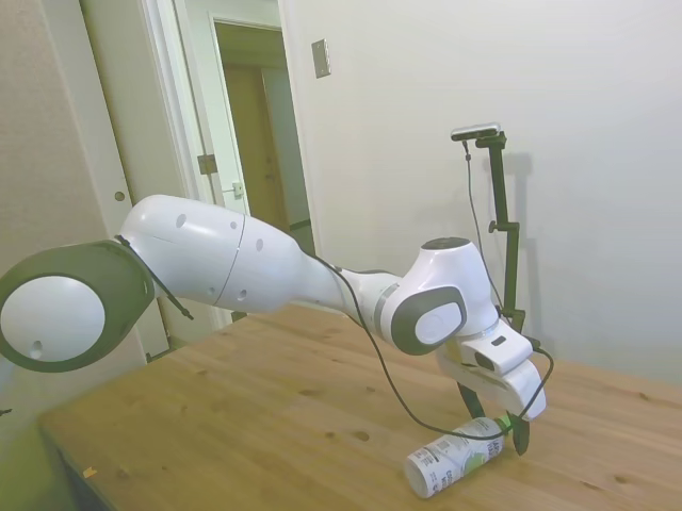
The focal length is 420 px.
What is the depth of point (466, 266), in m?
0.557
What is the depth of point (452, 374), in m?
0.696
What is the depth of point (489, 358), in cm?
55.5
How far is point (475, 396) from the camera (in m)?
0.695
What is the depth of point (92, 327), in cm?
33.8
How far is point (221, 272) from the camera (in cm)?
42.4
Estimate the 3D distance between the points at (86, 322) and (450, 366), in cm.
53.8
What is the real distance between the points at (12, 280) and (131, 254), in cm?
8.7
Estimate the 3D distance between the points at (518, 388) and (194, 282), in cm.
42.0
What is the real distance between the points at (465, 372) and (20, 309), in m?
0.568
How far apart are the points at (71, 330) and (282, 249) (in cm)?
20.2
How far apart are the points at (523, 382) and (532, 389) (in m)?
0.016
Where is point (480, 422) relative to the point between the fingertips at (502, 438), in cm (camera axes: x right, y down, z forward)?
-2.6, -1.3, 3.1
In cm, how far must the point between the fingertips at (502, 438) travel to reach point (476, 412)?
5.2
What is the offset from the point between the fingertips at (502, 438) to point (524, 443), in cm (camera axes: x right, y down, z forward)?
1.3, -1.5, -5.2
